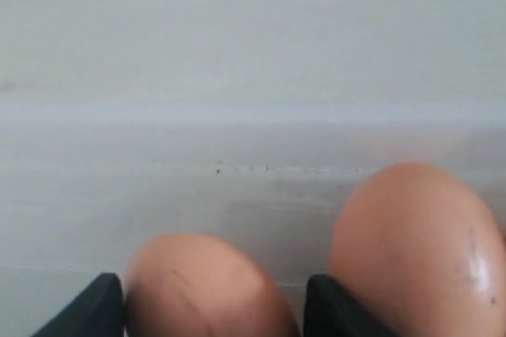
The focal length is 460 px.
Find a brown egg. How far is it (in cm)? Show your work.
Pixel: (214, 331)
Edge pixels: (128, 334), (297, 327)
Apparent size = √((297 − 128)² + (334 − 327)²) = 169 px
Real size ≈ 4.1 cm
Distance = focal length × real size / apparent size = 460 × 4.1 / 169 = 11.2 cm
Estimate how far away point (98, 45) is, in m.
0.195
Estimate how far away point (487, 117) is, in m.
0.160
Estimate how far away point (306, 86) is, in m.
0.173
